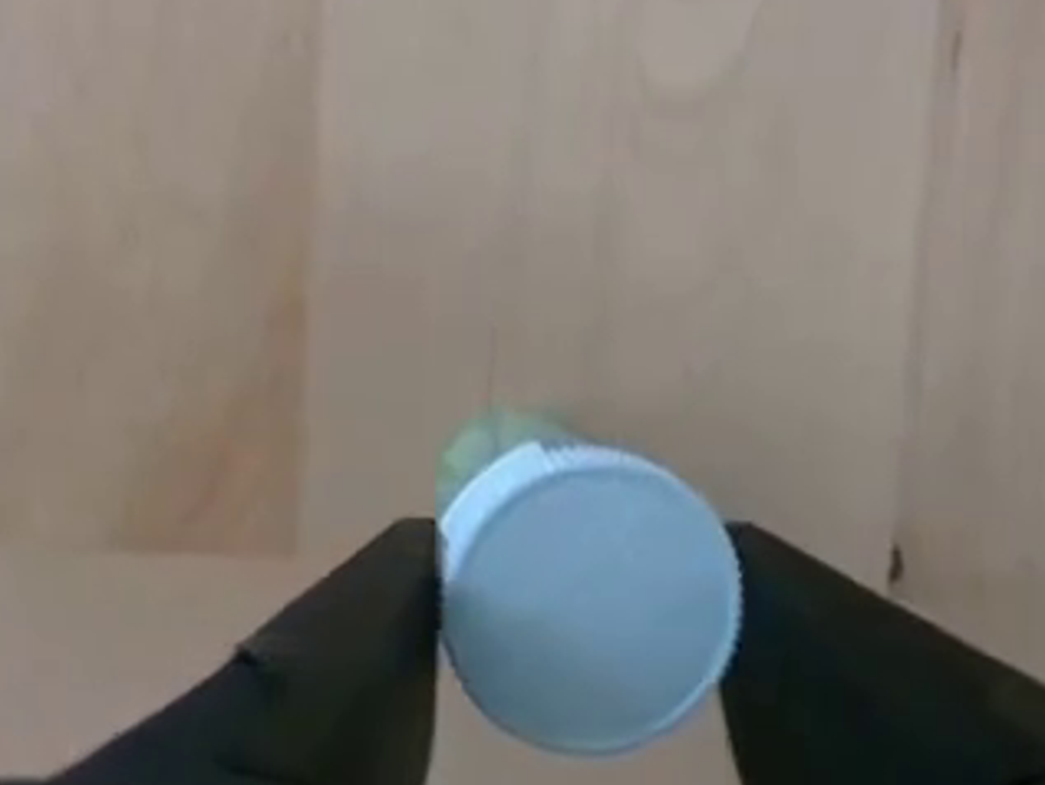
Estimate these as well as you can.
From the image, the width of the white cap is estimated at 2.6 cm.
